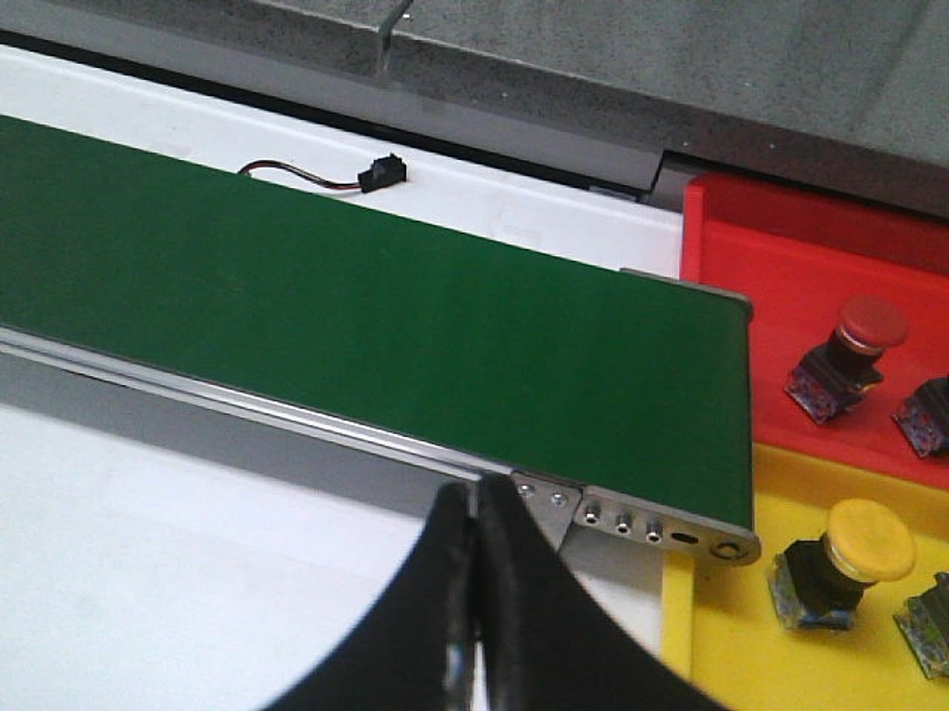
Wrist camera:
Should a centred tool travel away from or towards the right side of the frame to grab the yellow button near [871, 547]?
towards

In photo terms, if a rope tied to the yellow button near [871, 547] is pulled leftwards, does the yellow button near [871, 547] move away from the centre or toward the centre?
toward the centre

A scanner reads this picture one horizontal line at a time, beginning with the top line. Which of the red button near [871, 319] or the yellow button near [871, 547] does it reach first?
the red button

